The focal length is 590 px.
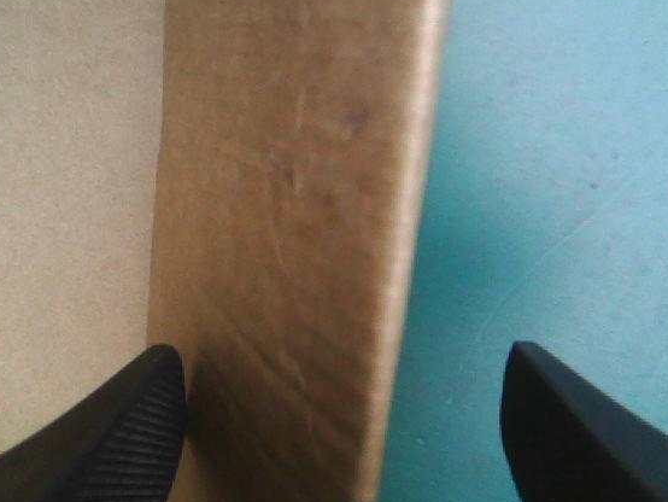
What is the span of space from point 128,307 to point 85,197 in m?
0.036

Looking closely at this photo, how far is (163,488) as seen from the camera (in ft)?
0.365

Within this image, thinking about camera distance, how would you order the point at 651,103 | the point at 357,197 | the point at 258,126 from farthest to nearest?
1. the point at 651,103
2. the point at 258,126
3. the point at 357,197

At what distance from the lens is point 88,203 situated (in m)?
0.180

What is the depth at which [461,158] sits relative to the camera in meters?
0.166

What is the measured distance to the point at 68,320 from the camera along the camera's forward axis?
0.189 meters

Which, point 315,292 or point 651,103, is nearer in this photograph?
point 315,292

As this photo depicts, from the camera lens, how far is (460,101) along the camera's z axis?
163 millimetres

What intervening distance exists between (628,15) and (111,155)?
0.147 m

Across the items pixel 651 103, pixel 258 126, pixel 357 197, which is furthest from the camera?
pixel 651 103

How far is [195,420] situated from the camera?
0.135 m

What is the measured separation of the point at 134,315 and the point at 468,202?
0.107 metres

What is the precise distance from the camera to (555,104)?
160mm

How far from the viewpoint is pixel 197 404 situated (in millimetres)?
134

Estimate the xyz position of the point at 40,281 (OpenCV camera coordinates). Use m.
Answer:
(-0.091, 0.009, 0.187)

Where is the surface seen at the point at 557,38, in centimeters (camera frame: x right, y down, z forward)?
(5.9, -5.6, 15.7)

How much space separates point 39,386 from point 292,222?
0.142 meters

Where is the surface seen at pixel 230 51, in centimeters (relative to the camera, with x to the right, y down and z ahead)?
(-2.0, -4.0, 11.7)

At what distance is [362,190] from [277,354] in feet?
0.116

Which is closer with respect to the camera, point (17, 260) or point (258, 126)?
point (258, 126)

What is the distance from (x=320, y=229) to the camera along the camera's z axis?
87 millimetres

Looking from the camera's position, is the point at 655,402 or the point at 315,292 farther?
the point at 655,402

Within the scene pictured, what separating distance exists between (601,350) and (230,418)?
4.39 inches
